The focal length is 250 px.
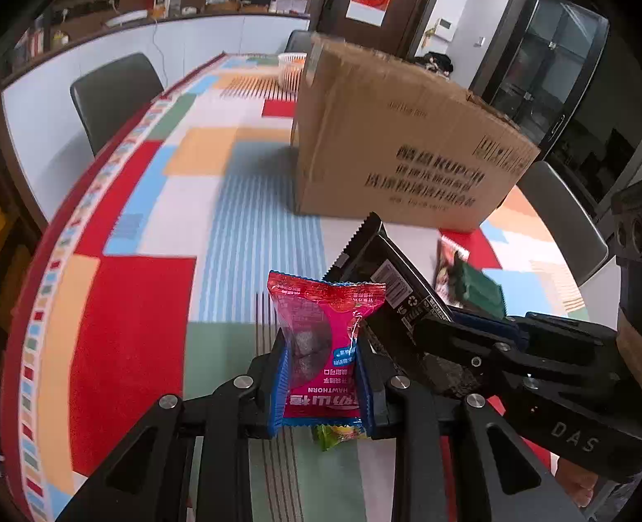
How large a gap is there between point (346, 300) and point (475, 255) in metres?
0.241

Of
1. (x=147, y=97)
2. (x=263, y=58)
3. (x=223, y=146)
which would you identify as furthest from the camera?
(x=263, y=58)

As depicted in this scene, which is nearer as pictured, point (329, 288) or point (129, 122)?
point (329, 288)

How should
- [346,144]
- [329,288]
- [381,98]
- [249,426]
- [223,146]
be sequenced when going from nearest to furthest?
[249,426] < [329,288] < [381,98] < [346,144] < [223,146]

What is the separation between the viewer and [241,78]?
50.0 cm

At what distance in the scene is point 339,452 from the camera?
127 mm

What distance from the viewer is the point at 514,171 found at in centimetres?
19.5

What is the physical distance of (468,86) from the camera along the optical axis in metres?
1.375

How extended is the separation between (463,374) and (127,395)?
202 mm

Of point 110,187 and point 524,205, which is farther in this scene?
point 524,205

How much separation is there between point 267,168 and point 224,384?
0.818 feet

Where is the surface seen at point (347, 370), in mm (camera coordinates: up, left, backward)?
(-46, -11, -100)

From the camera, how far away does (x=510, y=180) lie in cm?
20.8

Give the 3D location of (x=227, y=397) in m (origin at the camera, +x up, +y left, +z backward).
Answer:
(-0.043, 0.030, -0.068)

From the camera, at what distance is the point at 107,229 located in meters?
0.178

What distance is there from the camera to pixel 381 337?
0.138 metres

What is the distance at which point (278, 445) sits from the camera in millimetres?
123

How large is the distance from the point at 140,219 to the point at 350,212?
0.204 meters

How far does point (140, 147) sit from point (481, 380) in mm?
422

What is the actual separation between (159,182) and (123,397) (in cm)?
21.6

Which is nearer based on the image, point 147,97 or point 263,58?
point 147,97

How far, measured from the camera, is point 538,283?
0.918ft

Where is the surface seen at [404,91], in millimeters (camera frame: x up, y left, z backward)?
(115, -56, -137)
